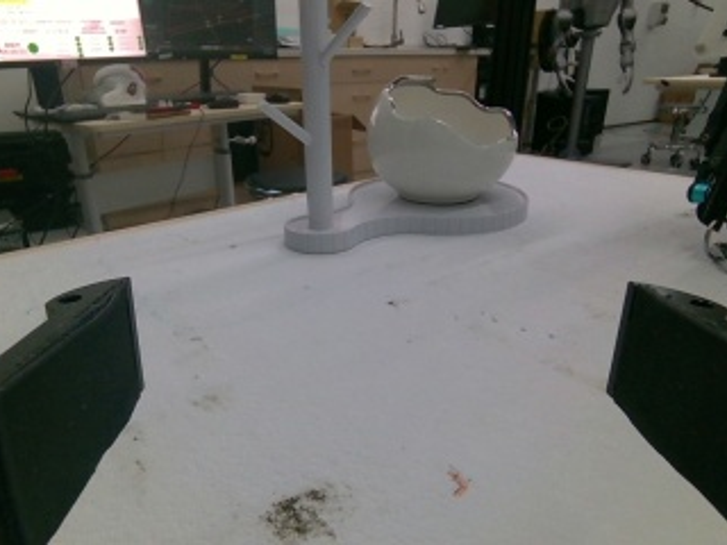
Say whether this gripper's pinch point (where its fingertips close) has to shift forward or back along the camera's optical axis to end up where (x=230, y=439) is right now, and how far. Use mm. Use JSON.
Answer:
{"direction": "forward", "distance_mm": 76}

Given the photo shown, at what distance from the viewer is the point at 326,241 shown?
37.5 cm

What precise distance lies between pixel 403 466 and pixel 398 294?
14.5 centimetres

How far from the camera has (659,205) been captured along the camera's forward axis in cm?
51.0

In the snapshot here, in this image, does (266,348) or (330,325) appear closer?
(266,348)

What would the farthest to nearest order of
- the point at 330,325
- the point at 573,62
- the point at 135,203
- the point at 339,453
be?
1. the point at 573,62
2. the point at 135,203
3. the point at 330,325
4. the point at 339,453

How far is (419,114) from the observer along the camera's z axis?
48.8 cm

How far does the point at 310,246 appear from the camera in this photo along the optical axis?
1.232 feet

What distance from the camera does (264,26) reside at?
1.91 meters

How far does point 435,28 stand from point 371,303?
3.20 m

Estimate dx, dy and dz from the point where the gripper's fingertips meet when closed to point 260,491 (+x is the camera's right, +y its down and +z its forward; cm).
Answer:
(-3.6, 6.8, 5.3)

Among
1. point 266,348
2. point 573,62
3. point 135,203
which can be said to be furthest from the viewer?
point 573,62

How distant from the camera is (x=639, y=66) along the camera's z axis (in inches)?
160.73

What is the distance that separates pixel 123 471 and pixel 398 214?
301 mm

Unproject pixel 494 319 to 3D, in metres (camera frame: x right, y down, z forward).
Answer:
(0.073, 0.027, 0.287)

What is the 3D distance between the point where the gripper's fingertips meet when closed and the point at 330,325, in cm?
16.4

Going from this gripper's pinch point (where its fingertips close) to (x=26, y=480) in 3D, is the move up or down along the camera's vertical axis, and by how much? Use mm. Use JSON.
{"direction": "down", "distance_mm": 17}

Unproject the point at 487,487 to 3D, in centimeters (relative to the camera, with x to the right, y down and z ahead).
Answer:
(4.2, 7.4, 17.4)

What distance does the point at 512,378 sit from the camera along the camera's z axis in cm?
23.3

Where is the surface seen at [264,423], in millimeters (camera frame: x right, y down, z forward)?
(-41, 62, 199)

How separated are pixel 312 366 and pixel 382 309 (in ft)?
0.23

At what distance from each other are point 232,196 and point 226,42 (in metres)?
0.59

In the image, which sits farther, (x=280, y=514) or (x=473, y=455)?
(x=473, y=455)

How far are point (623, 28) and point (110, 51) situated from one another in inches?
136.87

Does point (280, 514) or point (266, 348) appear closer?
point (280, 514)

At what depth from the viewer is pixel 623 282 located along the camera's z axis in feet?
1.10

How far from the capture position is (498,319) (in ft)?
0.94
